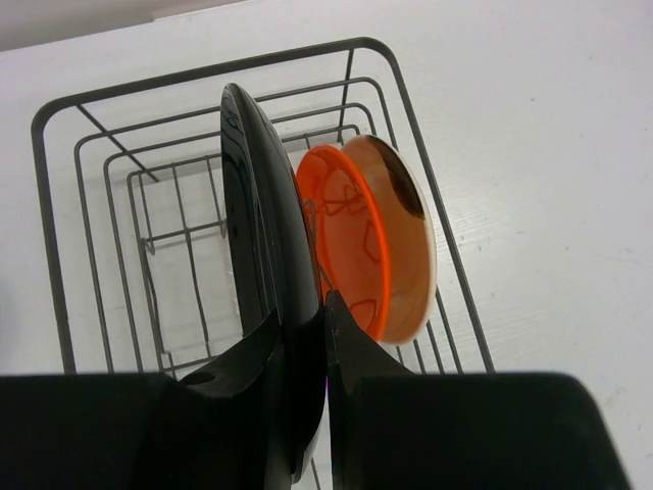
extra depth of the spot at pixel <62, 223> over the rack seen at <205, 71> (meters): 0.091
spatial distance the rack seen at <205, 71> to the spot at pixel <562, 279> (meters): 0.351
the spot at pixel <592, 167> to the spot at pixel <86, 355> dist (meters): 0.502
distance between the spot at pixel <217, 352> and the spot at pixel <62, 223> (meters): 0.185
